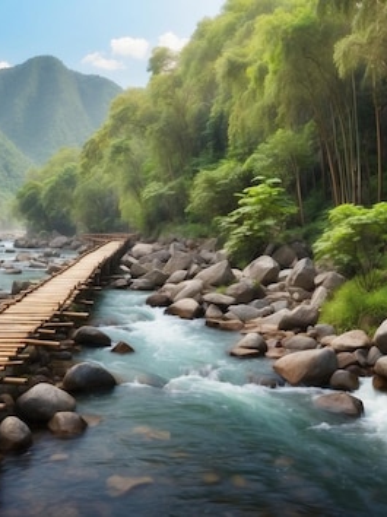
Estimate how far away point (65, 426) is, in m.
5.793
